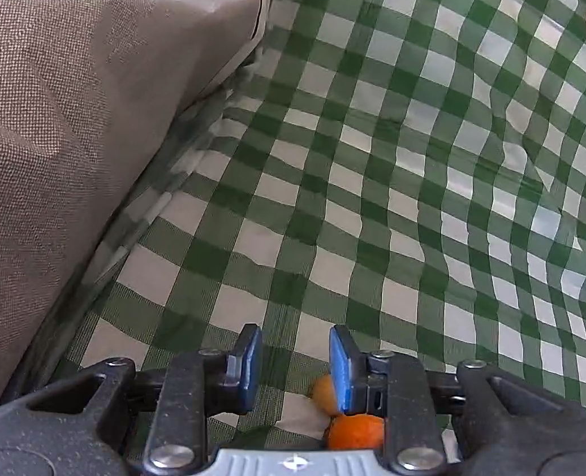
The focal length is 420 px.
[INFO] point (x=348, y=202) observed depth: 14.4 inches.
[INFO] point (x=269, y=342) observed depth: 10.0 inches.
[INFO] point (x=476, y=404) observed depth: 3.1 inches.
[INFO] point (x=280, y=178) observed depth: 13.6 inches.
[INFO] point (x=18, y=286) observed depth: 5.4 inches.
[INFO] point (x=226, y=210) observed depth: 12.0 inches.
